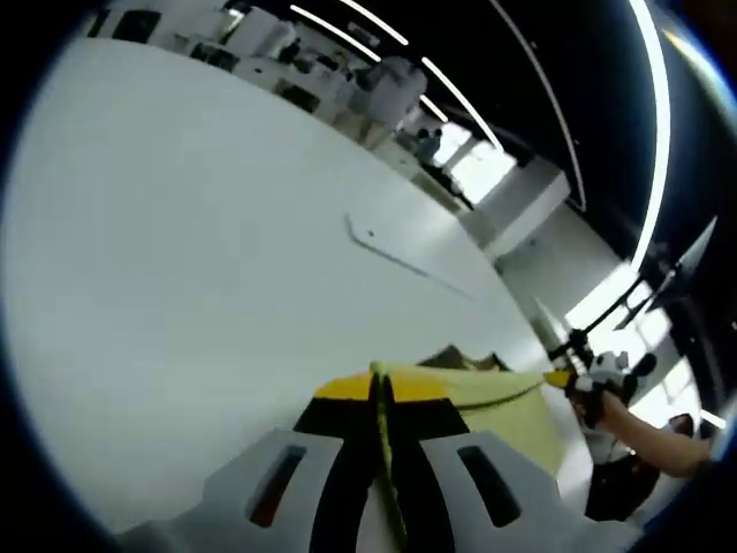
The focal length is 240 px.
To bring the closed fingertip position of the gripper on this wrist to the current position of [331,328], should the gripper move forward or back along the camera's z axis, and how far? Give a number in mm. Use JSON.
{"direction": "forward", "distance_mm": 33}

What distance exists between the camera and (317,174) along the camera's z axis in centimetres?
32.6

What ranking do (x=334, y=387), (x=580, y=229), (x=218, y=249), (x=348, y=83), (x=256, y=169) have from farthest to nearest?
(x=580, y=229) > (x=348, y=83) > (x=256, y=169) > (x=218, y=249) > (x=334, y=387)

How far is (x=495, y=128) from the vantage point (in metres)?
4.216

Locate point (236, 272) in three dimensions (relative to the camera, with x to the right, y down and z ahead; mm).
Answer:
(-87, 1, 132)

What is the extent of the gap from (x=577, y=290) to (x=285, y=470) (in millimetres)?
4736

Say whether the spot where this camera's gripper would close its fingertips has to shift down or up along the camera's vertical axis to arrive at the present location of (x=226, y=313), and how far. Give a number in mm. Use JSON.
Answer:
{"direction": "up", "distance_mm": 27}

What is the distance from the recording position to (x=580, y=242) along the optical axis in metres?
3.365

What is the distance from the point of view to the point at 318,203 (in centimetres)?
26.7

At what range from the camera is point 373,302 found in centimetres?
21.1

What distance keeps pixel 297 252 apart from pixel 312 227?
0.047 metres

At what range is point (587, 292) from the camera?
306.8cm

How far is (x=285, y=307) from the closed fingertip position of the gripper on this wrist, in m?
0.064

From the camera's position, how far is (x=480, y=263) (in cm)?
74.1

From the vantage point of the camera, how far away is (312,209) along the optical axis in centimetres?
24.8

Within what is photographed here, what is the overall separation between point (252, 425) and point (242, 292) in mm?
76

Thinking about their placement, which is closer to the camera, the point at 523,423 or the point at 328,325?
the point at 328,325

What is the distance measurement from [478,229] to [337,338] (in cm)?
258.9

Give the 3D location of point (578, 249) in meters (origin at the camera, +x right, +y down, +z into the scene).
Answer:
(3.683, -0.389, 3.374)

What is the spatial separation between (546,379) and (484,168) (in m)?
5.459

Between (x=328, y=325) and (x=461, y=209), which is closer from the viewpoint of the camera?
(x=328, y=325)

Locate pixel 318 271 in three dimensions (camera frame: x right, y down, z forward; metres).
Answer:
(-0.047, 0.001, 0.189)

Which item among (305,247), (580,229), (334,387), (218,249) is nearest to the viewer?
(334,387)

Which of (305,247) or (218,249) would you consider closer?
(218,249)

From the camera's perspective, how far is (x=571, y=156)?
2414 millimetres

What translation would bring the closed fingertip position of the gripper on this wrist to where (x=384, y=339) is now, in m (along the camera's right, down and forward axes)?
(0.007, 0.003, 0.062)

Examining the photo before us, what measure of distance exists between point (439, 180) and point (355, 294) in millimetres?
2586
